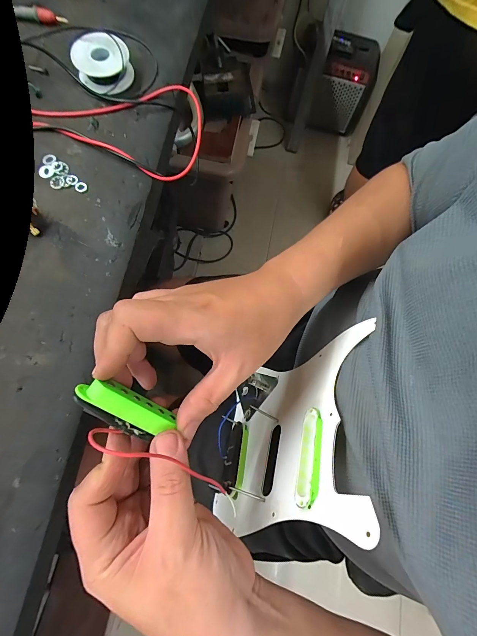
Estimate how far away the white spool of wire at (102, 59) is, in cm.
32.0
